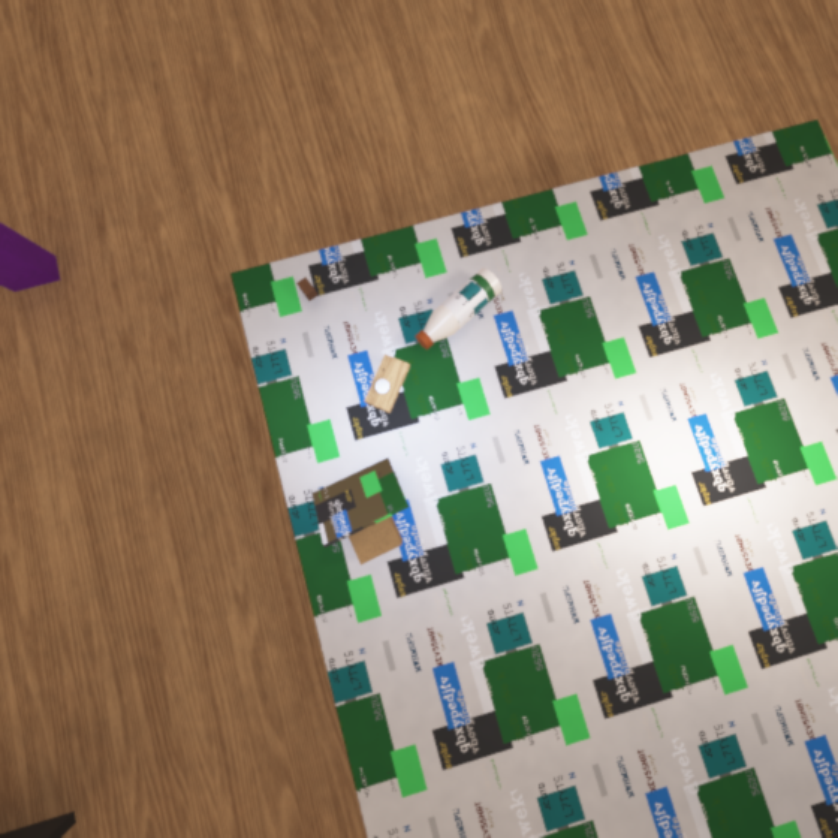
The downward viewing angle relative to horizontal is 83°.
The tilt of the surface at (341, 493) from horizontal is 40°.
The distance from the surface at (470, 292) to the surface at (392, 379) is 7 inches.
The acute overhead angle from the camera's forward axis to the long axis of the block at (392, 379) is 19°.
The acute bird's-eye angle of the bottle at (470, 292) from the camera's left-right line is 43°.
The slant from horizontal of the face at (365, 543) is 0°.
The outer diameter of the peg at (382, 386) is 1 inch.
